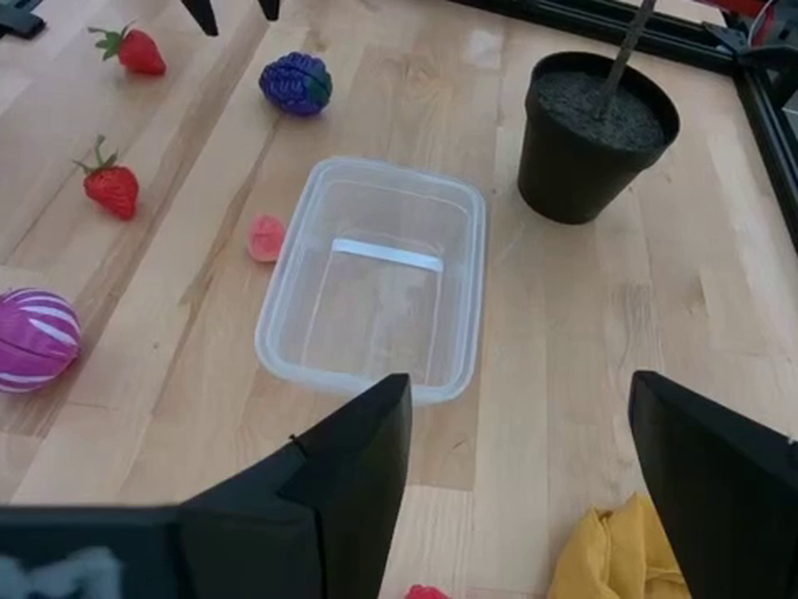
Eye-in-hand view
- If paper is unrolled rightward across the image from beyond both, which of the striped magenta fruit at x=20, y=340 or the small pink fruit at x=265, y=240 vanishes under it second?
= the small pink fruit
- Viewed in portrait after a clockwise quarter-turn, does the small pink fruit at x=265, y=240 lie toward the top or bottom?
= top
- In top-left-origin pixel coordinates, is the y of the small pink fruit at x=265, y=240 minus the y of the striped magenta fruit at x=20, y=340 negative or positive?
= negative
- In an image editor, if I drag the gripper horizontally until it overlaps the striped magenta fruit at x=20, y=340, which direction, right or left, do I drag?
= left
